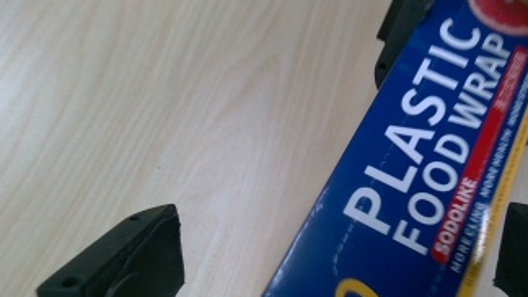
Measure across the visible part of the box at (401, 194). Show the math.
Actual span ≈ 4.5 cm
Edges: (335, 170), (491, 227)
Span in pixels = √((491 - 335)² + (227 - 170)²) = 166 px
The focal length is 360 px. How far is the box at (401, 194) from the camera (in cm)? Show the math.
Depth = focal length · actual span / span in pixels = 360 · 4.5 / 166 = 9.8 cm
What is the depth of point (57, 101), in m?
0.231
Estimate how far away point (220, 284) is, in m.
0.209
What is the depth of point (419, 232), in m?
0.100
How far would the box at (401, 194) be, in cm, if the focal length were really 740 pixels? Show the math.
Depth = focal length · actual span / span in pixels = 740 · 4.5 / 166 = 20.1 cm
